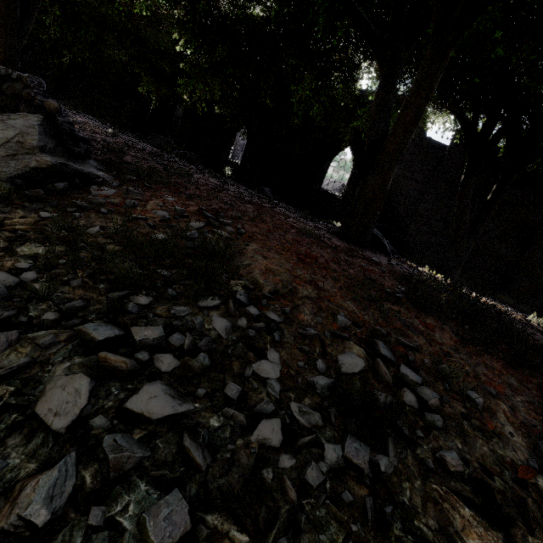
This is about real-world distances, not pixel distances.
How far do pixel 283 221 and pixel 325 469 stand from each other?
11.1ft

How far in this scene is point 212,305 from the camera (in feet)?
6.23

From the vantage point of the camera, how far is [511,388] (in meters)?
2.14

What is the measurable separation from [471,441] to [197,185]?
4.46 m

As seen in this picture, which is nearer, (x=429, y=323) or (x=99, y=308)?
(x=99, y=308)

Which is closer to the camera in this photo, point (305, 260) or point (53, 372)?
point (53, 372)

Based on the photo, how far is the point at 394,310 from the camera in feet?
8.59

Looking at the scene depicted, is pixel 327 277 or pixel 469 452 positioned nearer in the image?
pixel 469 452

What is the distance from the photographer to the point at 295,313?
214 centimetres

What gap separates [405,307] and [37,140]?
170 inches

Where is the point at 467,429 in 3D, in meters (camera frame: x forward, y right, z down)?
(1.65, 1.19, 0.96)

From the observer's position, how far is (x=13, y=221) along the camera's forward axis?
2.15 m

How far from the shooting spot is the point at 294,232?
3.88 m

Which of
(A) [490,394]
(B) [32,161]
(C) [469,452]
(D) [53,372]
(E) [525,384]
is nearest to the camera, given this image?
(D) [53,372]

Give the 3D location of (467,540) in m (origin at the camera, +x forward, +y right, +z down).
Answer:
(1.13, 0.81, 1.12)

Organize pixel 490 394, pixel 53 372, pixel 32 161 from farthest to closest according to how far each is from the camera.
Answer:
pixel 32 161, pixel 490 394, pixel 53 372

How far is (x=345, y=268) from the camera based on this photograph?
3.16m

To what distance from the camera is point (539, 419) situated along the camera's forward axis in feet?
6.30

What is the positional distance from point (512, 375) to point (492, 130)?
8296mm

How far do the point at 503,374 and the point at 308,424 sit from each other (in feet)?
6.50

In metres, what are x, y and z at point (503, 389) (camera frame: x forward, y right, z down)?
(2.04, 1.75, 0.88)

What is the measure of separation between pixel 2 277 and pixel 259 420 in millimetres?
1666

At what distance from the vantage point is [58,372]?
1224 mm
